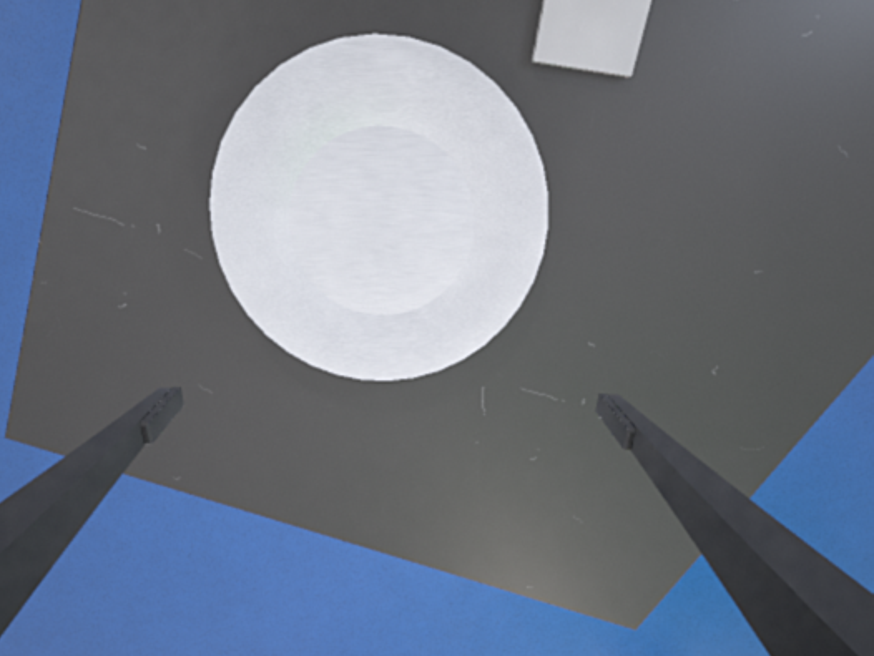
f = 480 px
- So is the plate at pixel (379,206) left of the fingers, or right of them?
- From what I can see, left.
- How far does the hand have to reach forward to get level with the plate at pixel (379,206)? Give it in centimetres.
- About 25 cm along the axis.
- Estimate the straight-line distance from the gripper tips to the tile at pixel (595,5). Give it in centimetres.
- My estimate: 31 cm.
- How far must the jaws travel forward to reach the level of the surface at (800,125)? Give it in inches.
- 10 in ahead.
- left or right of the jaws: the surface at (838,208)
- Pretty sure it's right.
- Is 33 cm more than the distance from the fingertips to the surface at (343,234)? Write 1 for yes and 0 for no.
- 1
